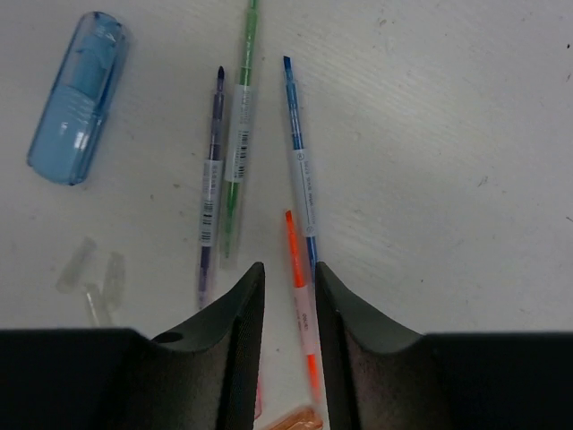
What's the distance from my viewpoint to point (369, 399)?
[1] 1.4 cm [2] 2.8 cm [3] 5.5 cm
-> 3
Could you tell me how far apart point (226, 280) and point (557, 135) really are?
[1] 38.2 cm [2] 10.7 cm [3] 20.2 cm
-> 3
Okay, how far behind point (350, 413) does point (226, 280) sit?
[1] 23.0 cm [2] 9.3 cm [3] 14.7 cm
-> 3
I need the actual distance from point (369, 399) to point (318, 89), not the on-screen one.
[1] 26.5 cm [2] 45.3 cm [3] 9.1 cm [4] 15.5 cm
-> 4
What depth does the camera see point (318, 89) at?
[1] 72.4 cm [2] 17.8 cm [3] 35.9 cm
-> 2
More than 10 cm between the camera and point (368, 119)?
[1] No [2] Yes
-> 2
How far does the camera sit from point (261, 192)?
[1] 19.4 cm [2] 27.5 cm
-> 1
